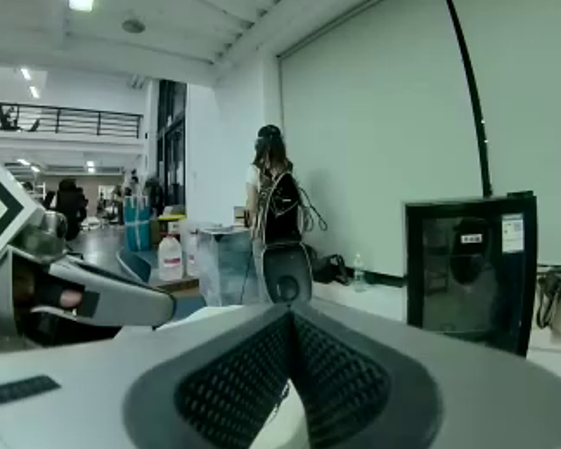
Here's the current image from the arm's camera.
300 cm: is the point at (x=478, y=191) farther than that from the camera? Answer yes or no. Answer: No
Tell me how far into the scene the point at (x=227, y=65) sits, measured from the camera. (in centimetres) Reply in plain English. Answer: The camera sees the point at (x=227, y=65) at a depth of 278.2 cm.
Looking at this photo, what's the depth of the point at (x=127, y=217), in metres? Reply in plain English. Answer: The distance from the camera to the point at (x=127, y=217) is 4.023 m.
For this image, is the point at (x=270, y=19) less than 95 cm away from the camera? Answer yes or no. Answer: No
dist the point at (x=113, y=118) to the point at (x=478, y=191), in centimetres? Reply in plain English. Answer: The distance of the point at (x=113, y=118) from the point at (x=478, y=191) is about 785.2 cm.
